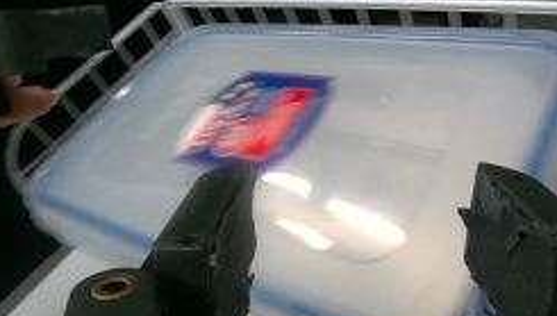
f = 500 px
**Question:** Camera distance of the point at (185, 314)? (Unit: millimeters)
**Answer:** Roughly 76mm

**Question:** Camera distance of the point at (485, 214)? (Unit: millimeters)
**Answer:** Roughly 99mm

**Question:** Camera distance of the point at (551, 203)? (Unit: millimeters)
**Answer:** Roughly 81mm

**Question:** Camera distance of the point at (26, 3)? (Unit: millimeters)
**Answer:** Roughly 891mm

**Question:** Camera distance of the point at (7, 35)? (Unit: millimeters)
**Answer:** Roughly 199mm

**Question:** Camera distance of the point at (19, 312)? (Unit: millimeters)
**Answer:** Roughly 566mm

